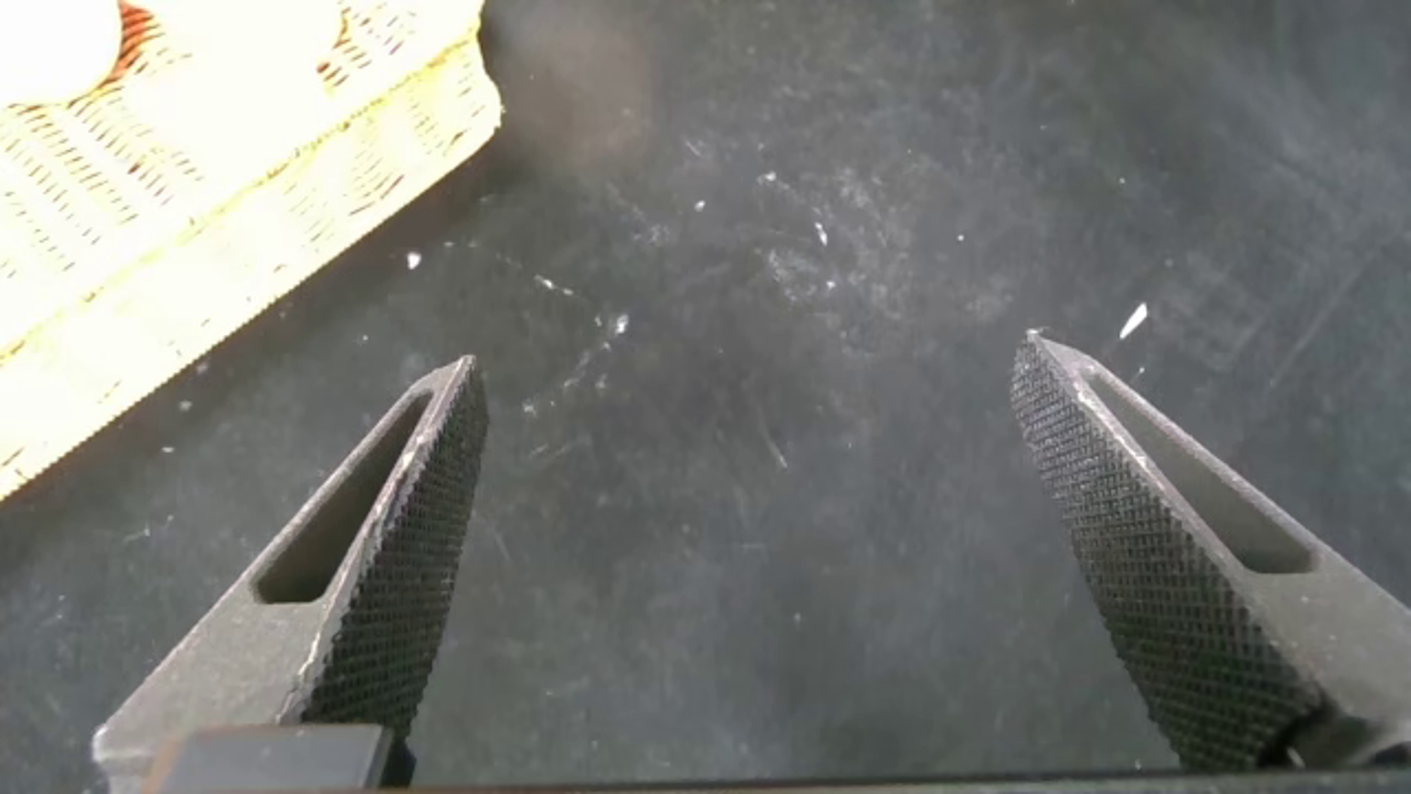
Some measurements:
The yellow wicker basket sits 8.7 in from the camera.
